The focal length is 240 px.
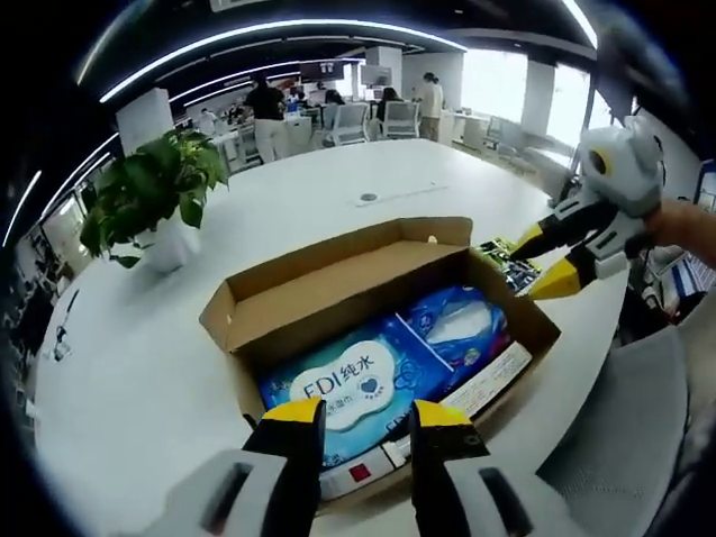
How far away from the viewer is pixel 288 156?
250.0 centimetres

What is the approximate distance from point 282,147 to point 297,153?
0.264 meters

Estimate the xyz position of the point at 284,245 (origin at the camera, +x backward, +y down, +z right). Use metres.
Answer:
(-0.438, -0.046, -0.140)

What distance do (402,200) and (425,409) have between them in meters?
0.522

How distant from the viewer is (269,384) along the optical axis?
20.7cm

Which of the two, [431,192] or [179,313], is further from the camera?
[431,192]

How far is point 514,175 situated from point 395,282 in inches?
35.66

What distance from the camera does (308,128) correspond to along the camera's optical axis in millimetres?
2537

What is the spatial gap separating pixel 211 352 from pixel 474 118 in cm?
488.7

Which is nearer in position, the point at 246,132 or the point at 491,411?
the point at 491,411

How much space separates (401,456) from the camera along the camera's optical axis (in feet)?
0.510

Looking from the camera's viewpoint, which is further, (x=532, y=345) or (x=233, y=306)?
(x=233, y=306)

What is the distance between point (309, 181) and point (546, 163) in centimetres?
213.1

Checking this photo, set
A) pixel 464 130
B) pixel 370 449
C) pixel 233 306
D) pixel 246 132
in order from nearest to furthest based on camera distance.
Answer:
pixel 370 449 < pixel 233 306 < pixel 246 132 < pixel 464 130

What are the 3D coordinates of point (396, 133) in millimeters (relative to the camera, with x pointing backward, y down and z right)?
(-2781, -1830, 484)

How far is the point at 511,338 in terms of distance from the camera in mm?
231

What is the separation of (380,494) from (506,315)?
24.0 centimetres

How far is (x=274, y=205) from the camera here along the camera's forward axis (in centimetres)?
57.9

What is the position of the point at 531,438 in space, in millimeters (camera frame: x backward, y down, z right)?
(-161, 188, 197)

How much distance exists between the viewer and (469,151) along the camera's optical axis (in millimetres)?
3653

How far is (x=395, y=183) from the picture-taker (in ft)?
2.072

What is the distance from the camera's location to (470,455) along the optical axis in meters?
0.054

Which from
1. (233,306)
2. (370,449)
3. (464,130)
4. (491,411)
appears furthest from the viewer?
(464,130)
